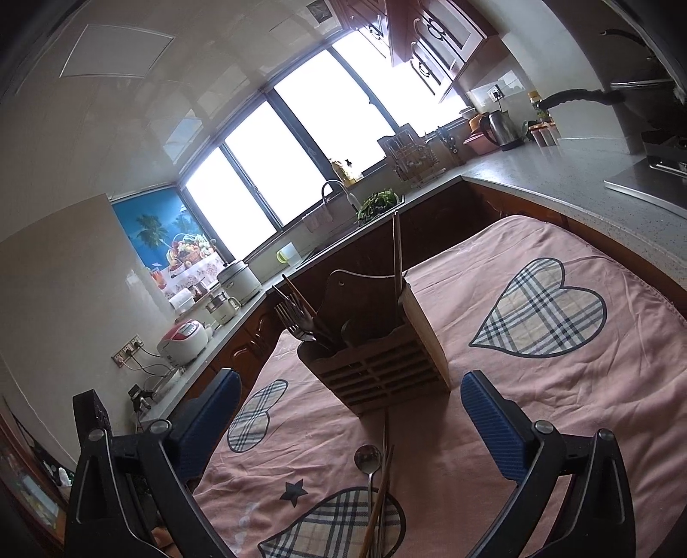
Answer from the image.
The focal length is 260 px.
Checking: how far is the point at (219, 175) from my camera right now (cm)? Write numbers in words. Two hundred six centimetres
Please estimate how far the point at (149, 241) lies from the point at (219, 175). In cm, please. Write numbers in words. Eighty-nine centimetres
What is the true 3D distance from the point at (426, 82) to the point at (126, 290) (cm)? Write numbers in words. Two hundred forty-four centimetres
Say the depth of the point at (236, 85). In cm, please. Write numbers in words. One hundred thirty-eight centimetres
Say how far the point at (366, 430) is from the point at (236, 85). In cm, please. Write numbers in words. Two hundred twenty-one centimetres
Which is more close to camera, the point at (149, 241) or the point at (278, 499)? The point at (278, 499)
Checking: how far is the point at (426, 82) from my camera right now (cm)? Write numbers in words. One hundred thirty centimetres
